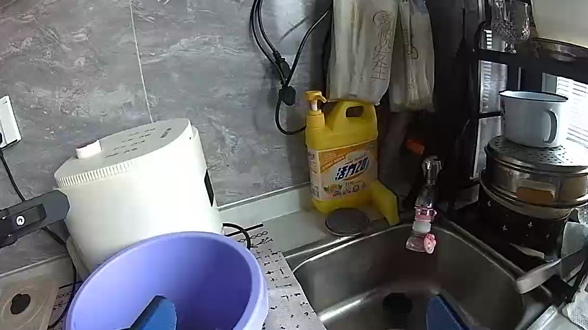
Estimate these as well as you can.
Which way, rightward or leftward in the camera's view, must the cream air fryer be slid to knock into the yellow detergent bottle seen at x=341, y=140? rightward
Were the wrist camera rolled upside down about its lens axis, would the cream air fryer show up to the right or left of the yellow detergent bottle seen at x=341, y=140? right
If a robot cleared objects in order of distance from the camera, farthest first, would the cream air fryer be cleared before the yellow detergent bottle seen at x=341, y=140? no
